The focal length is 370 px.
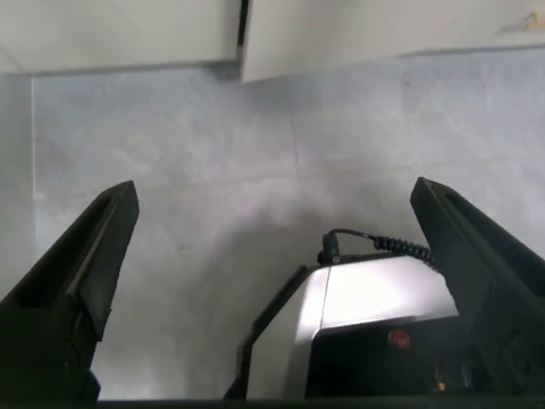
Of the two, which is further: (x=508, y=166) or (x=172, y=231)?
(x=508, y=166)

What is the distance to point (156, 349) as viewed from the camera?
722mm

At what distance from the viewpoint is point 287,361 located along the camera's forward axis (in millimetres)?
525

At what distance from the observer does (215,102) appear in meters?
0.84

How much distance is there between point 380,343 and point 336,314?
8.0cm

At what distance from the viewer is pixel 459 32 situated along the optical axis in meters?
0.77

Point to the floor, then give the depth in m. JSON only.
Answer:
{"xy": [227, 148], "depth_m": 0.823}

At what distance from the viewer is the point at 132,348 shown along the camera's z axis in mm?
715

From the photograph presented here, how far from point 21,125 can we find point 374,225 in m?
0.77

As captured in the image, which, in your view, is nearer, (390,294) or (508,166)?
(390,294)

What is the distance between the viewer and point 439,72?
93.8cm

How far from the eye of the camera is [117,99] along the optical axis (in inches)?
31.61

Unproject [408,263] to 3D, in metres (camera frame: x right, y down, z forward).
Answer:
(0.199, 0.086, 0.555)

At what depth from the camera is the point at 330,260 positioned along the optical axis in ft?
1.85

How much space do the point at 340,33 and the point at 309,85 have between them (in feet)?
0.59

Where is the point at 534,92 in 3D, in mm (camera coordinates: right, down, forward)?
(659, -282, 971)

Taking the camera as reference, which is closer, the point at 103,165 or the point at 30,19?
the point at 30,19

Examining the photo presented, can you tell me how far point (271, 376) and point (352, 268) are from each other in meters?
0.19
